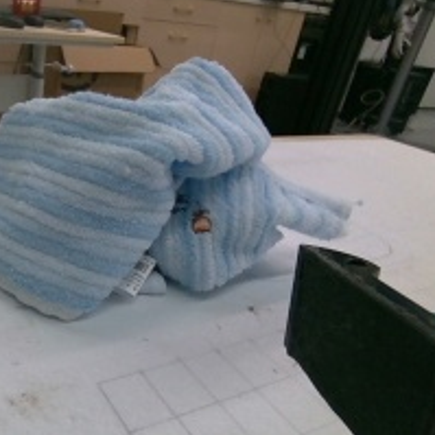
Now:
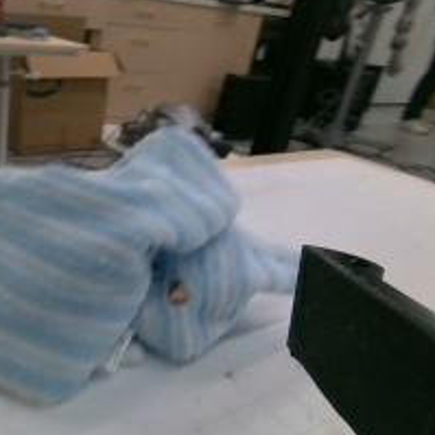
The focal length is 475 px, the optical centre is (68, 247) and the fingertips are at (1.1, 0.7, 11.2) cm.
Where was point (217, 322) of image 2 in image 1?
[241, 253]
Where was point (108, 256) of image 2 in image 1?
[132, 167]
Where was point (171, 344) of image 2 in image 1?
[194, 273]
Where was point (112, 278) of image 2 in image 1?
[136, 191]
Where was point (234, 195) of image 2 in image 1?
[263, 130]
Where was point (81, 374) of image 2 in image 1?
[102, 290]
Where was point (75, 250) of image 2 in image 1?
[99, 163]
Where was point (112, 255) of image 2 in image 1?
[137, 166]
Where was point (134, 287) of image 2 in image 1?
[157, 204]
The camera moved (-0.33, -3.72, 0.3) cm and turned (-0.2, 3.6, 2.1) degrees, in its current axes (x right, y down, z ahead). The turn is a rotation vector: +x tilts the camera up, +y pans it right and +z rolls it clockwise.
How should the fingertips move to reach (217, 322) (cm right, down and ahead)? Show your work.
In image 1: (241, 253)
Lens distortion: small
Corrected for the turn = (241, 253) rotated by (0.2, -3.6, -2.1) degrees = (208, 246)
Parallax in y = 246 - 322 = -76 px
Pixels from centre = 246 - 247 = -1 px
Depth = (focal length × move down - pixels from centre × move ahead) / parallax = (475 × (-3.72) - (-1) × 0.3) / (-76) = (-1767 - (-0.3)) / (-76) = -1766.7 / (-76) = 23.2 cm
Right of the camera = (x - centre x) × depth / focal length = (217 - 68) × 23.2 / 475 = 7.3 cm
Down from the camera = (y - centre y) × depth / focal length = (322 - 247) × 23.2 / 475 = 3.7 cm
Offset = (right, down, depth) - fingertips = (7.3, 3.7, 23.2) - (1.1, 0.7, 11.2) = (6.2, 3.0, 12.0) cm
Is that point where the fingertips would close? no
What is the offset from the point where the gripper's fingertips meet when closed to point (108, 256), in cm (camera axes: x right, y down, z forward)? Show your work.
In image 1: (132, 167)
Lens distortion: small
Corrected for the turn = (132, 167) rotated by (0.2, -3.6, -2.1) degrees = (99, 164)
Parallax in y = 164 - 256 = -92 px
Pixels from centre = 164 - 247 = -83 px
Depth = (focal length × move down - pixels from centre × move ahead) / parallax = (475 × (-3.72) - (-83) × 0.3) / (-92) = (-1767 - (-24.9)) / (-92) = -1742.1 / (-92) = 18.9 cm
Right of the camera = (x - centre x) × depth / focal length = (108 - 68) × 18.9 / 475 = 1.6 cm
Down from the camera = (y - centre y) × depth / focal length = (256 - 247) × 18.9 / 475 = 0.4 cm
Offset = (right, down, depth) - fingertips = (1.6, 0.4, 18.9) - (1.1, 0.7, 11.2) = (0.5, -0.3, 7.7) cm
Is that point where the fingertips would close? no
